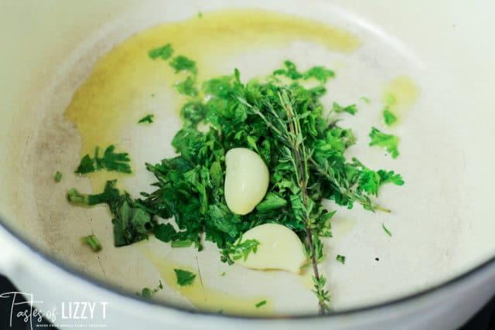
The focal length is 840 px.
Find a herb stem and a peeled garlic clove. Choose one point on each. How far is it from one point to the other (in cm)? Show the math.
Herb stem: pixel (302, 182), depth ≈ 35.0 cm
Peeled garlic clove: pixel (274, 249), depth ≈ 34.5 cm
Difference in the image plane ≈ 3.0 cm
Depth difference = 35.0 - 34.5 = 0.5 cm
Total distance = sqrt(difference in the image plane^2 + depth difference^2) = sqrt(3.0^2 + 0.5^2) = 3.0 cm
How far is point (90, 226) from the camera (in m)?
0.367
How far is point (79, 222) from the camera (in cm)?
36.8
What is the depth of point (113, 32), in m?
0.448
